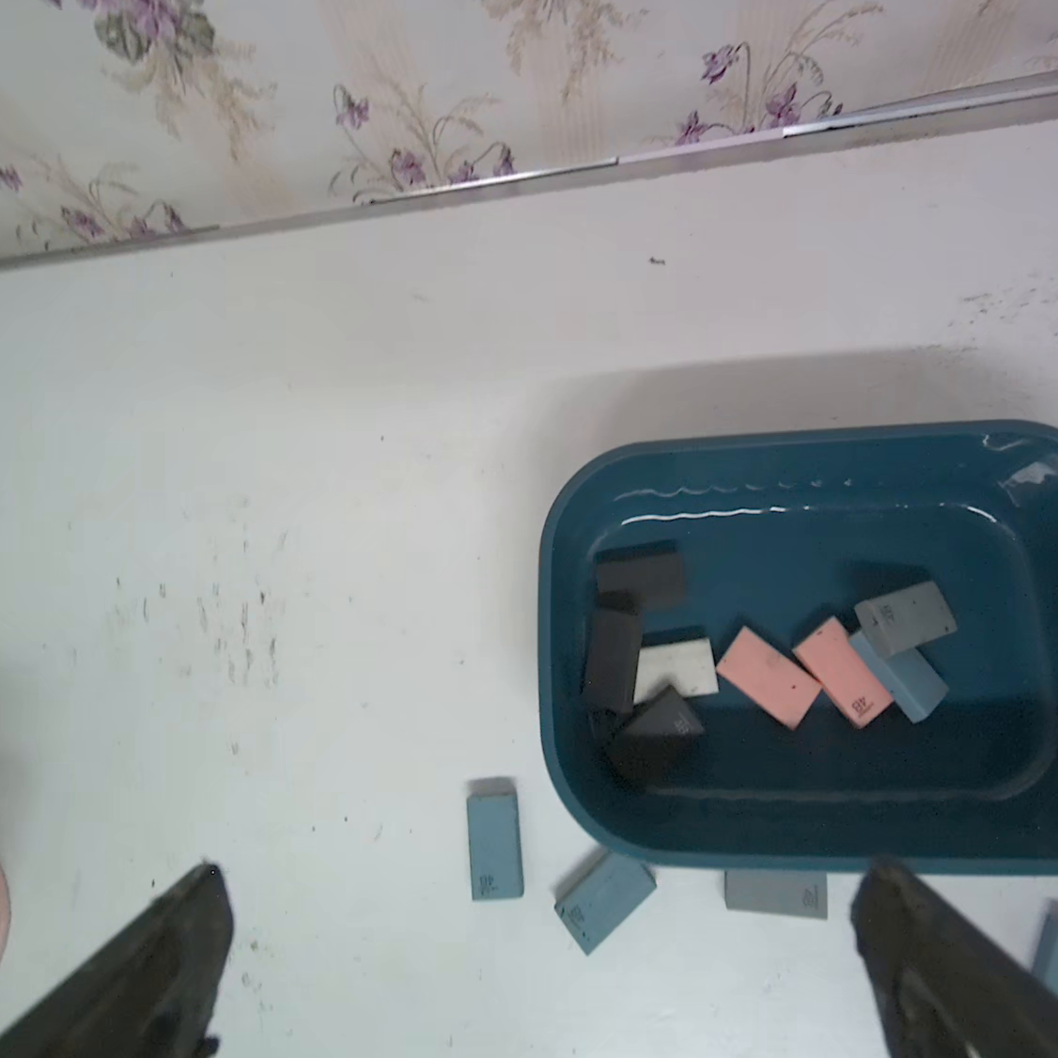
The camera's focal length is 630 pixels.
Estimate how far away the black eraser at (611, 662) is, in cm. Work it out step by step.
True span ~ 4.6 cm
Opposite edges: (605, 708), (619, 609)
Apparent span = sqrt((619 - 605)**2 + (708 - 609)**2) = 100 px
Depth = focal length * true span / apparent span = 630 * 4.6 / 100 = 29.0 cm
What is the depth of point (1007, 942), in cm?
28.1
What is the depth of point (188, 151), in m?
0.395
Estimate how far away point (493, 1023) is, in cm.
30.2
